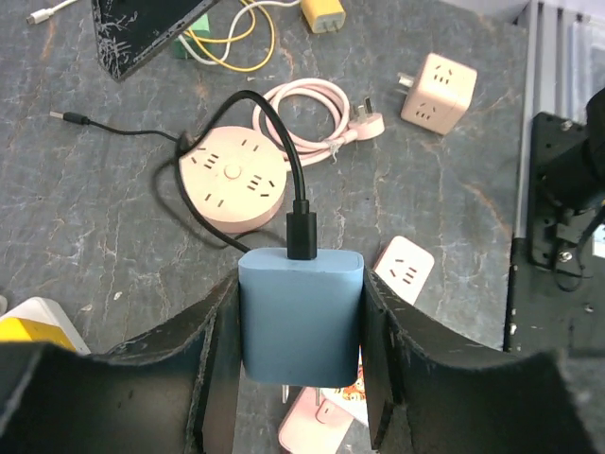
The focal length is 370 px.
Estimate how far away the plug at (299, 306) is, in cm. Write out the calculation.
Physical span: about 4.2 cm
Edge pixels: (298, 385), (301, 260)
Span in the image = sqrt((301 - 298)^2 + (385 - 260)^2) = 125 px
Depth = focal length * physical span / span in the image = 370 * 4.2 / 125 = 12.4 cm
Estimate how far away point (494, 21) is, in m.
0.508
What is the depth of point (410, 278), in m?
0.331
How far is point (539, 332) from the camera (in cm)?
35.7
